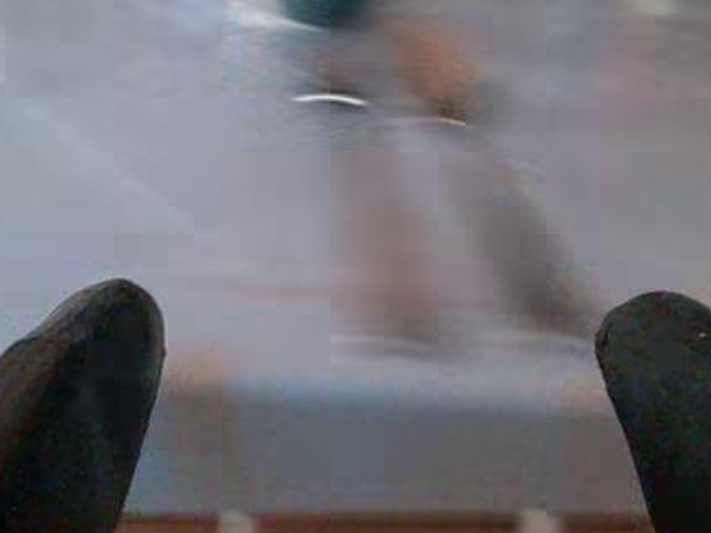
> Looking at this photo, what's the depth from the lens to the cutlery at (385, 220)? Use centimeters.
Depth: 19.3 cm.
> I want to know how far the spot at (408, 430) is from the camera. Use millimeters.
About 142 mm from the camera.
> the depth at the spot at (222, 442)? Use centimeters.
Close to 13.8 cm.
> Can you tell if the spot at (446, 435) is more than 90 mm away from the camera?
yep
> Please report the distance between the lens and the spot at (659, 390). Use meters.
Roughly 0.085 m from the viewpoint.
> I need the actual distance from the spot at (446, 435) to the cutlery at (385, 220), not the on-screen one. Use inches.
I'd say 2.8 in.
